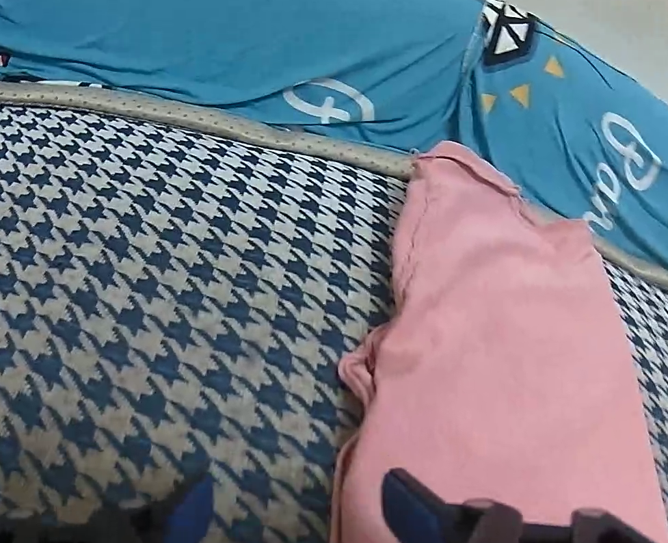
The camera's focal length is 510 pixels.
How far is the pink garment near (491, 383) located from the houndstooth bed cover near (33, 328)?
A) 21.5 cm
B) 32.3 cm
A
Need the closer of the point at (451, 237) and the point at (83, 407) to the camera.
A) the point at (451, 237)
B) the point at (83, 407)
B
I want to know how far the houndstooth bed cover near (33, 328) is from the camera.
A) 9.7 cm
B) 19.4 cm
B
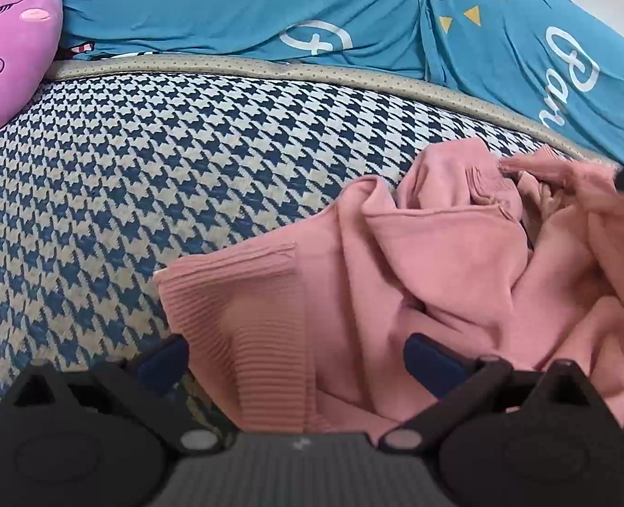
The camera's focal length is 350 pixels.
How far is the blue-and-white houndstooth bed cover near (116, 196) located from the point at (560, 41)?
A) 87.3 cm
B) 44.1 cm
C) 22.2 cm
B
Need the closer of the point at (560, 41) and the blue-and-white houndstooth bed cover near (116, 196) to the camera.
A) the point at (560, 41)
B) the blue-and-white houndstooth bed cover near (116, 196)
B
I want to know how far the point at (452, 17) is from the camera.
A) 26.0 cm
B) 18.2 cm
A
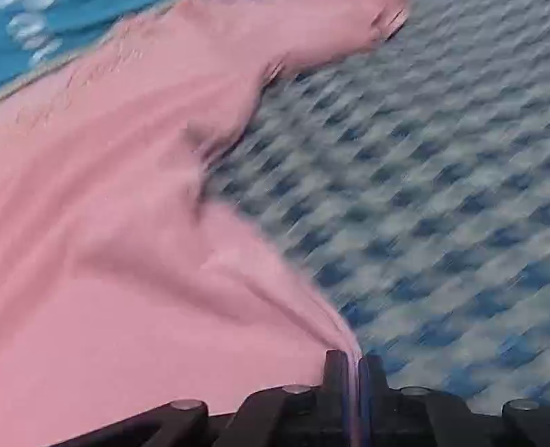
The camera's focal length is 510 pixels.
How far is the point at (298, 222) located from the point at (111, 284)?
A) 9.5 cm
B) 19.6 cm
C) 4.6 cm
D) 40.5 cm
A
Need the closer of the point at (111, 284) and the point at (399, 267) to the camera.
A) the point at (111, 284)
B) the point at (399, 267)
B
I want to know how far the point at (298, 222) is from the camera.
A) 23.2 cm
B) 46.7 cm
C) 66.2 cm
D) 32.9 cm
A
